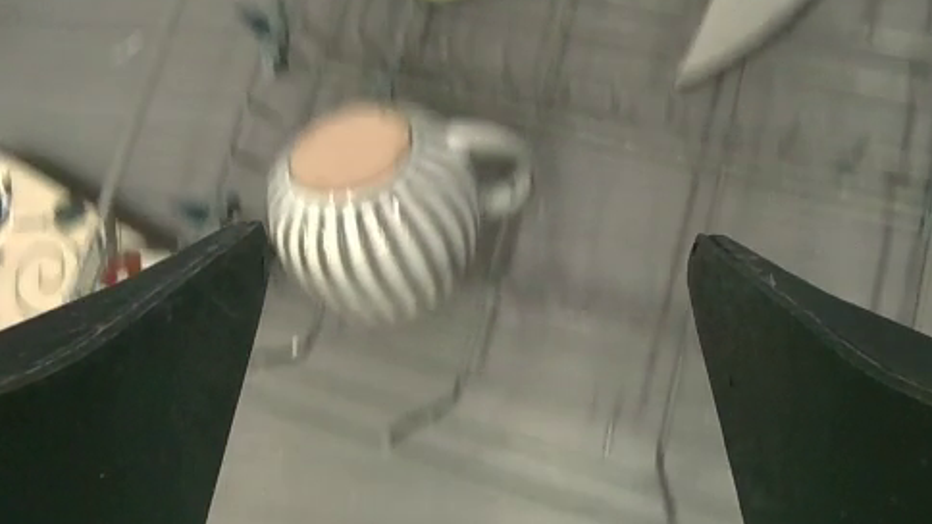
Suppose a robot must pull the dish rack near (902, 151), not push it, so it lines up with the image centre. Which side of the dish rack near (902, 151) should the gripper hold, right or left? left
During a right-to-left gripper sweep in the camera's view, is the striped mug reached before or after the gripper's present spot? after
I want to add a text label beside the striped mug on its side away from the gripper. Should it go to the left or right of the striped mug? left
